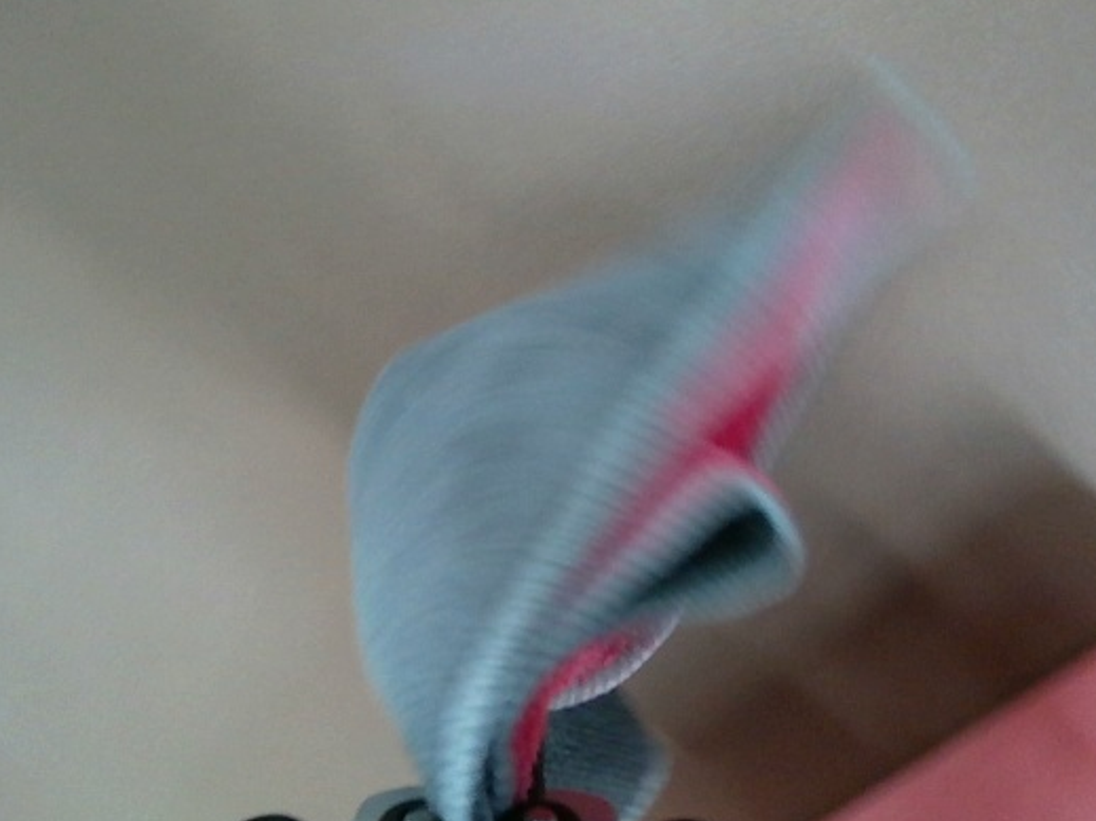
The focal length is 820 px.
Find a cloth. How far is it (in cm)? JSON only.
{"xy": [564, 499], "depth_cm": 17.4}
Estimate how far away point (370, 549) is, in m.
0.187
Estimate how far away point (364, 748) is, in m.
0.318
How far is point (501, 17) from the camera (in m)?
0.210
